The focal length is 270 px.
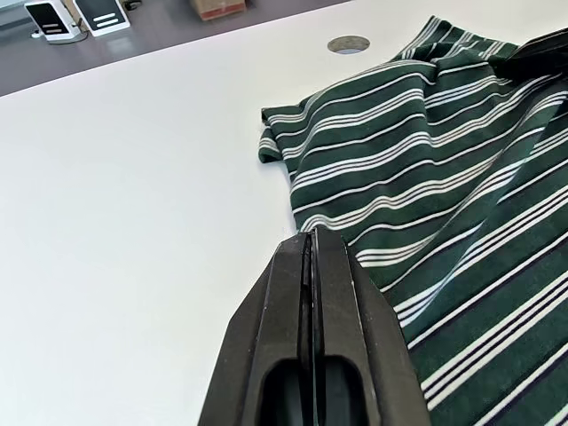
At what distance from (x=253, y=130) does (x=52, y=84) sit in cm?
29.9

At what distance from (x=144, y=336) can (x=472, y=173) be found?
0.775 ft

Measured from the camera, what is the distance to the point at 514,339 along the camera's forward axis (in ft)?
0.401

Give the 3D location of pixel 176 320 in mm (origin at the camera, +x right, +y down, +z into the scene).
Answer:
(-68, 54, 157)

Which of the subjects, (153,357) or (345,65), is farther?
(345,65)

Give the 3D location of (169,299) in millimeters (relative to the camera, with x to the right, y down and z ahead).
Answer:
(-76, 44, 166)

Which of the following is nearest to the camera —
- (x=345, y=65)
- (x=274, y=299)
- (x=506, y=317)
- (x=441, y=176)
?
(x=274, y=299)

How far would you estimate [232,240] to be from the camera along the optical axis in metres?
0.189

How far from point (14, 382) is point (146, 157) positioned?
0.613ft

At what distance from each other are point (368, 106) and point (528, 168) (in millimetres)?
120

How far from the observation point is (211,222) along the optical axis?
20.1 centimetres

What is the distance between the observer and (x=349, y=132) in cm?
21.0

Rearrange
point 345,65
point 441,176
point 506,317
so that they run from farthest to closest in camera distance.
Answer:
point 345,65 → point 441,176 → point 506,317

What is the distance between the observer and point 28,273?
18.4 cm

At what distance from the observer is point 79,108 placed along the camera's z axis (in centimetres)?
31.2

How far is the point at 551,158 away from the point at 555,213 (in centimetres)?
5.0

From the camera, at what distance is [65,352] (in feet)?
0.490

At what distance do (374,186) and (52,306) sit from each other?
0.222 metres

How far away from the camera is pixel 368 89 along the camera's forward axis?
231 millimetres

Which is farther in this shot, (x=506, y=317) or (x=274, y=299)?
(x=506, y=317)

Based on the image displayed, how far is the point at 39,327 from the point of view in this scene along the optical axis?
0.160 metres

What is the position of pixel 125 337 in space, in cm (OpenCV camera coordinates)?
(-9.5, 6.2, 15.3)
